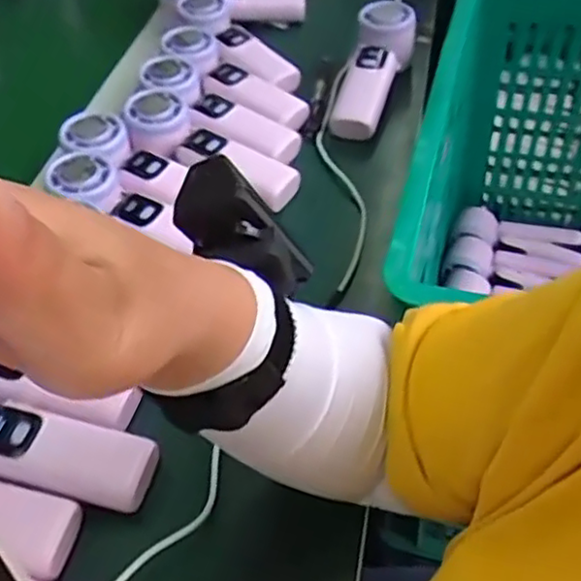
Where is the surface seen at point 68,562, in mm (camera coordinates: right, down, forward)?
(-122, 149, 371)

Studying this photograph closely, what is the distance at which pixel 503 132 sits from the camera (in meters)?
0.842

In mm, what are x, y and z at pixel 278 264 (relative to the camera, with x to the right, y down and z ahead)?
(-5, -10, 260)

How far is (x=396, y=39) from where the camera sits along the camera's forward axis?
65.0cm

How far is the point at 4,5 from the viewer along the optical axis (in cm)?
107.0

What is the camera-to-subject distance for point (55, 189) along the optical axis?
510mm

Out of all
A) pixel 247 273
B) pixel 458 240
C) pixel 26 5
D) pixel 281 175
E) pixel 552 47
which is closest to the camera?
pixel 247 273

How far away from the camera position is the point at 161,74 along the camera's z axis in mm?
616

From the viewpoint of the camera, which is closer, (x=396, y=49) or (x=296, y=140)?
(x=296, y=140)

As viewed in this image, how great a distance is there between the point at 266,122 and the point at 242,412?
0.402 meters

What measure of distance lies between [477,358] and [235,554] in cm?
24.1

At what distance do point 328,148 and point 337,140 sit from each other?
0.049 feet

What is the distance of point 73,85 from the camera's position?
3.953ft

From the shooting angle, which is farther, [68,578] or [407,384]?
[68,578]

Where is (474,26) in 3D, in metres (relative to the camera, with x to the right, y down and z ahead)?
(0.212, -0.303, 0.755)

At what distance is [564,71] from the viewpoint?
0.737 metres

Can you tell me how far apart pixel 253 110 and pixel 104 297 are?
0.482 meters

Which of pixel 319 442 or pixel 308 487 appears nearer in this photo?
pixel 319 442

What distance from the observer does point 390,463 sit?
319mm

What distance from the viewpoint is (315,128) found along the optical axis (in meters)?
0.624

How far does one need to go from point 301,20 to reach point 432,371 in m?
0.602

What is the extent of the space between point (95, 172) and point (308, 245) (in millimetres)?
196

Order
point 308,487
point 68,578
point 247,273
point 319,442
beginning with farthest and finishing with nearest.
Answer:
point 68,578, point 308,487, point 319,442, point 247,273
